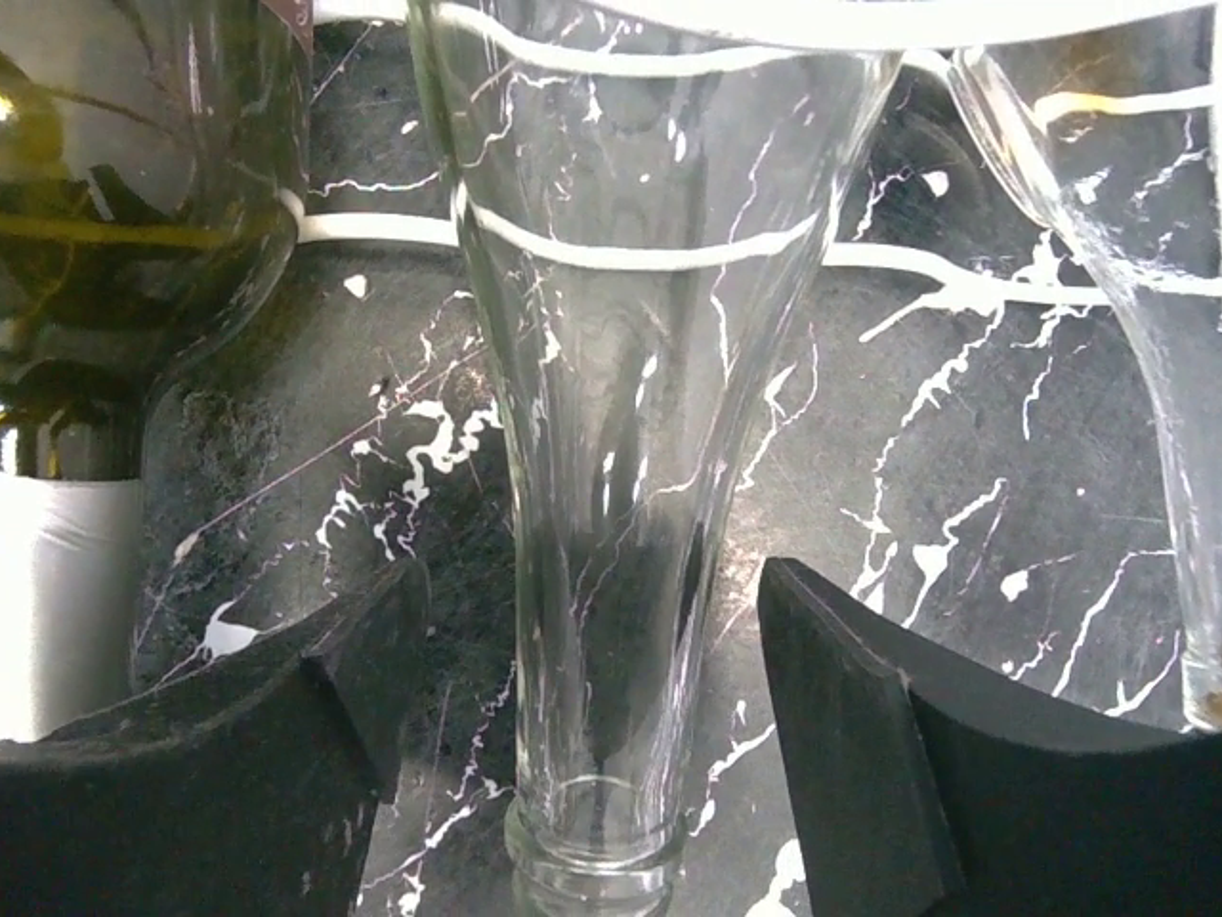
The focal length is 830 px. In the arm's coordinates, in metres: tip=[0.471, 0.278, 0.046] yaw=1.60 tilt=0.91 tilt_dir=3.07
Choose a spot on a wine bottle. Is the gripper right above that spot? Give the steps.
Wine bottle: at (46, 148)
Where the gripper would land: (590, 571)
Gap right in the picture ≈ -0.070 m
Gap up in the picture ≈ 0.056 m
Picture right, in the arm's axes = (cos(yaw), sin(yaw)) = (cos(1.60), sin(1.60)) = (-0.029, 1.000)
Picture up, in the arm's axes = (-sin(yaw), cos(yaw)) = (-1.000, -0.029)
Move = gap right × picture right + gap up × picture up = -0.070 × (-0.029, 1.000) + 0.056 × (-1.000, -0.029) = (-0.054, -0.072) m
Goal = tip + move = (0.471, 0.278) + (-0.054, -0.072) = (0.417, 0.206) m
Distance to move = √((-0.054)² + (-0.072)²) = 0.090 m
Lined up (within 0.02 m)? 0.090 ≥ 0.02, so no
